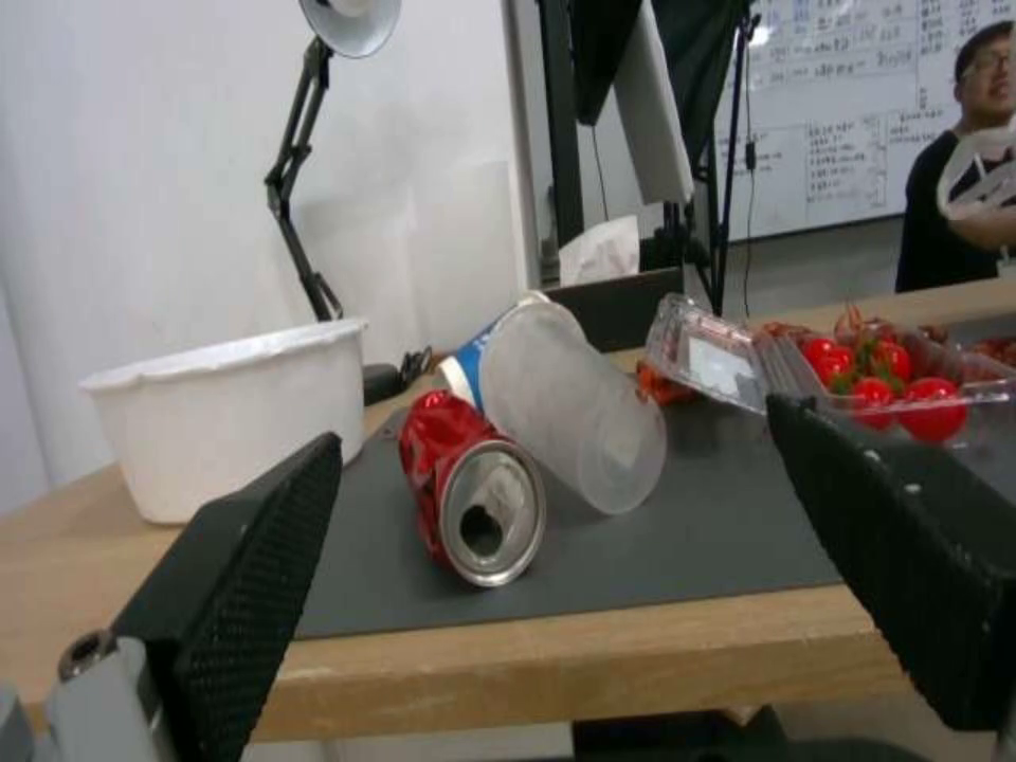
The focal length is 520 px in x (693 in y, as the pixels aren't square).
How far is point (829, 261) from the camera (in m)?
2.64
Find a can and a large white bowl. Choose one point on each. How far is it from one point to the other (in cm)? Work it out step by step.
Can: at (477, 485), depth ≈ 24.5 cm
Large white bowl: at (199, 421), depth ≈ 36.0 cm
Difference across the image ≈ 20.2 cm
Depth difference = 36.0 − 24.5 = 11.5 cm
Total distance = √(difference across the image² + depth difference²) = √(20.2² + 11.5²) = 23.2 cm
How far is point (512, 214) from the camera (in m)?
0.80
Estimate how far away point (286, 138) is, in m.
0.69
